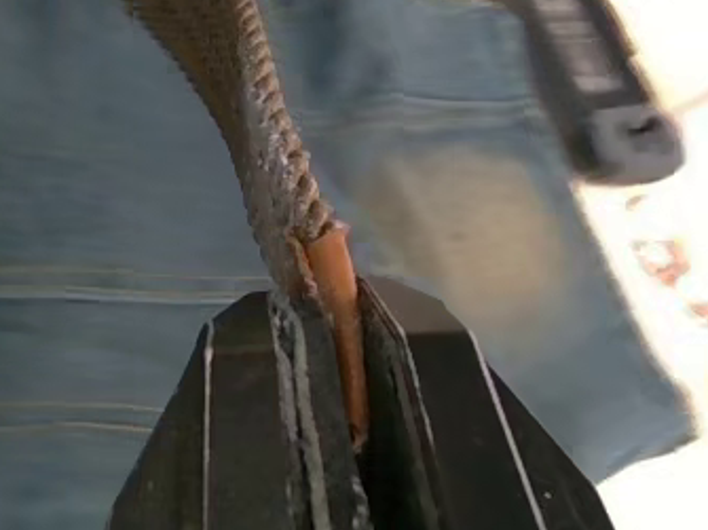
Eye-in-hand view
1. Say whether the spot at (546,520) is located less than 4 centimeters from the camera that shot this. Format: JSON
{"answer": false}
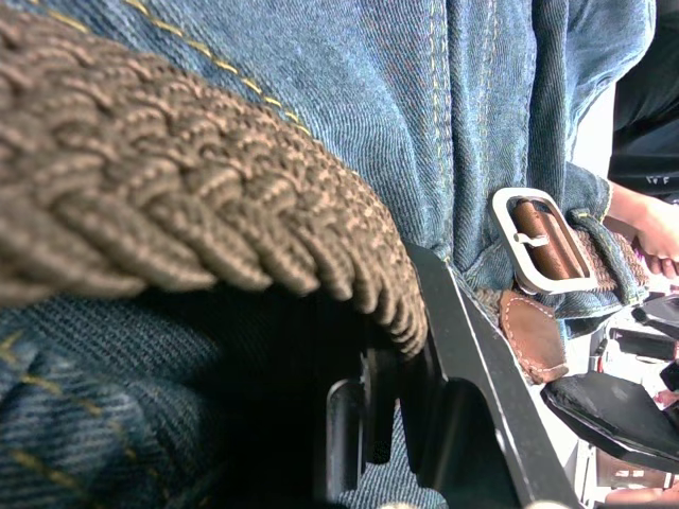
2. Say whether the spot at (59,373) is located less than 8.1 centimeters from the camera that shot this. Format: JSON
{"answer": true}
